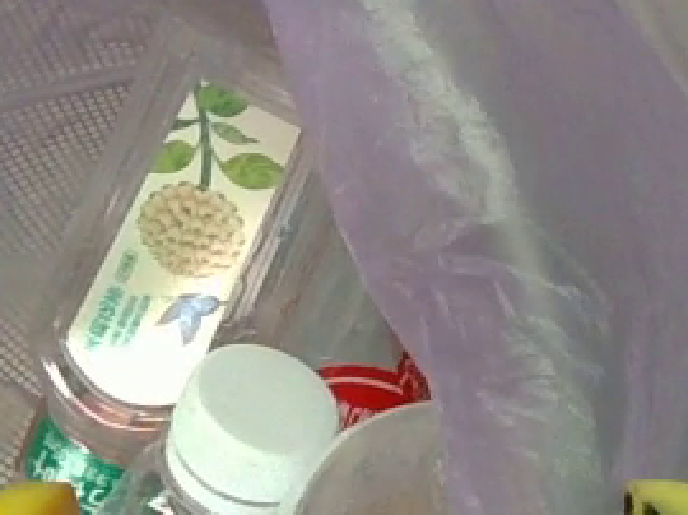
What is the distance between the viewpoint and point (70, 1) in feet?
0.786

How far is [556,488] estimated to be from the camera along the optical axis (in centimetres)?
10.9

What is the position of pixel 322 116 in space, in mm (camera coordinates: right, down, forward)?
(-3, -18, 123)

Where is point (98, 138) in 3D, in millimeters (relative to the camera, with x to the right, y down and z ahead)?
(-75, -36, 303)

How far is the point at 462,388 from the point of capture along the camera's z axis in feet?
0.381

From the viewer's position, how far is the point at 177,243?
227mm

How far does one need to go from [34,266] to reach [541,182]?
24.2 centimetres

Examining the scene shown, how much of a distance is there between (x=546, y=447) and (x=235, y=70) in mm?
130

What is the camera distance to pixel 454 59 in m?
0.113

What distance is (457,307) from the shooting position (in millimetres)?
115

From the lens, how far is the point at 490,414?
0.373 ft

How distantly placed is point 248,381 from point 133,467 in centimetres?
6.7

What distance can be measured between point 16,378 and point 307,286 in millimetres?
143

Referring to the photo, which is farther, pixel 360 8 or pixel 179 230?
pixel 179 230

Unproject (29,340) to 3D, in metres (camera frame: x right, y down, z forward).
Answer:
(-0.104, 0.027, 0.334)

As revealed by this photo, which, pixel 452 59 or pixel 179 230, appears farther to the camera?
pixel 179 230

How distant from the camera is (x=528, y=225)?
0.111m

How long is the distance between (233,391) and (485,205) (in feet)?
0.339

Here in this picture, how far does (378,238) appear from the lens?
0.394 ft

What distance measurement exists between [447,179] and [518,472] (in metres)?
0.033
